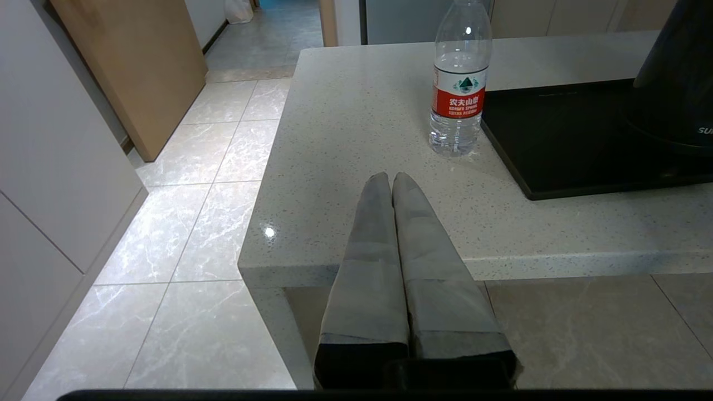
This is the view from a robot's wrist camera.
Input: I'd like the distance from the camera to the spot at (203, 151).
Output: The spot at (203, 151) sits about 87.8 inches away.
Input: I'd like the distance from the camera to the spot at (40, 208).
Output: The spot at (40, 208) sits about 50.5 inches away.
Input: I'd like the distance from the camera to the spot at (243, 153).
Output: The spot at (243, 153) sits about 86.5 inches away.
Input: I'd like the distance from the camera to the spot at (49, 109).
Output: The spot at (49, 109) sits about 52.4 inches away.
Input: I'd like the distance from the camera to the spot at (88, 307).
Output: The spot at (88, 307) sits about 55.8 inches away.
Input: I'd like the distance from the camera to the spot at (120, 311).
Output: The spot at (120, 311) sits about 55.0 inches away.
